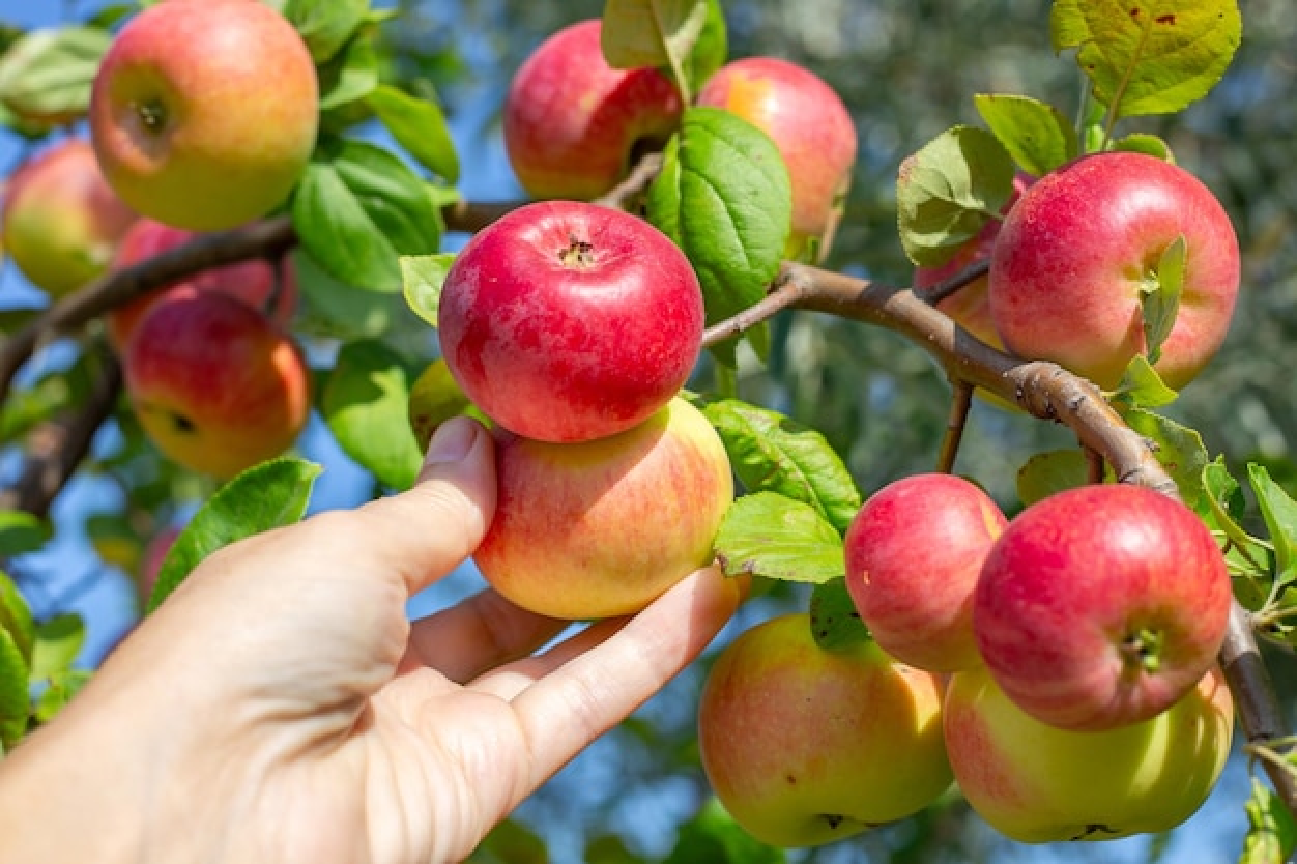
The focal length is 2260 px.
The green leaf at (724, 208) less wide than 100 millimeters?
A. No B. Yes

B. Yes

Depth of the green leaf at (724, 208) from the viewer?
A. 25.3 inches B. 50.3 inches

A. 25.3 inches

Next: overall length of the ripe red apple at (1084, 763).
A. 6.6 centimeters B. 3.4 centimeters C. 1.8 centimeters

A. 6.6 centimeters

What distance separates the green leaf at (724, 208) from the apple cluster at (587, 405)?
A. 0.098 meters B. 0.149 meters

A. 0.098 meters

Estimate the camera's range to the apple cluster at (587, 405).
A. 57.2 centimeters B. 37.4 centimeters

A. 57.2 centimeters

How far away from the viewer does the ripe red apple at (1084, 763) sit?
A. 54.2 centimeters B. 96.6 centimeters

A. 54.2 centimeters

